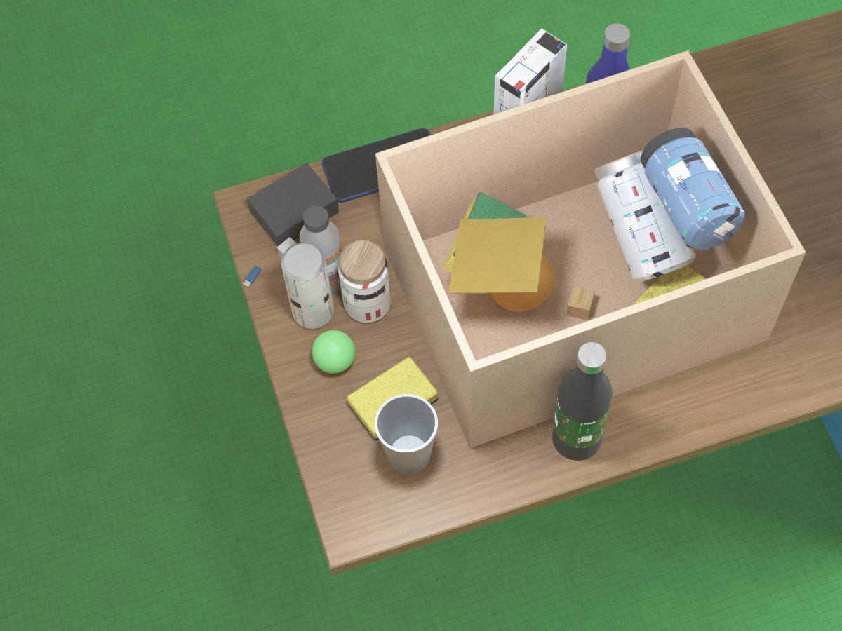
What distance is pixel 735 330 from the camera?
171.2 cm

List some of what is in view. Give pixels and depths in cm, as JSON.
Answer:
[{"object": "cup", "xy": [407, 431], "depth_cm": 172.2}, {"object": "jar", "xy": [640, 220], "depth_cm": 171.8}]

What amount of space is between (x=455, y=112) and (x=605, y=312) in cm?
127.6

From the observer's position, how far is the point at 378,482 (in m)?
1.708

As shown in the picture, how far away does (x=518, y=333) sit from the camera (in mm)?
1791

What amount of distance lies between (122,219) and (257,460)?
60.6cm

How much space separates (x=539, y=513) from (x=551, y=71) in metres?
1.047

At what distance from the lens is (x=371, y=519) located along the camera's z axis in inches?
66.43

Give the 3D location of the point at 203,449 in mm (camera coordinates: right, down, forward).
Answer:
(-404, 250, 2661)

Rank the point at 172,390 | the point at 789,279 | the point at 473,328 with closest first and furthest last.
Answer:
the point at 789,279
the point at 473,328
the point at 172,390

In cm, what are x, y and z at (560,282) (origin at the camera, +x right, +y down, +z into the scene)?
(17.8, -4.2, 182.2)

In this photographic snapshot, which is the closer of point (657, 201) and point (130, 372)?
point (657, 201)

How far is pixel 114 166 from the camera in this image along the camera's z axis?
295.5 centimetres

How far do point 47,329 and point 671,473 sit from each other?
48.30 inches

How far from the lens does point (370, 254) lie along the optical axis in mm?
1718

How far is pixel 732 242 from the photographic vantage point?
5.776 feet

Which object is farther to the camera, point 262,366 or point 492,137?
point 262,366

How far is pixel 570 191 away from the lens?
6.181 feet
